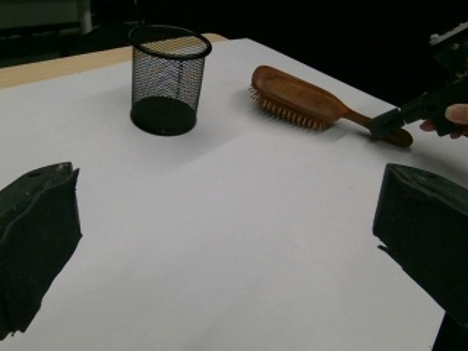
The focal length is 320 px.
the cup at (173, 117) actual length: 0.13 m.
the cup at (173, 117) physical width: 0.08 m.
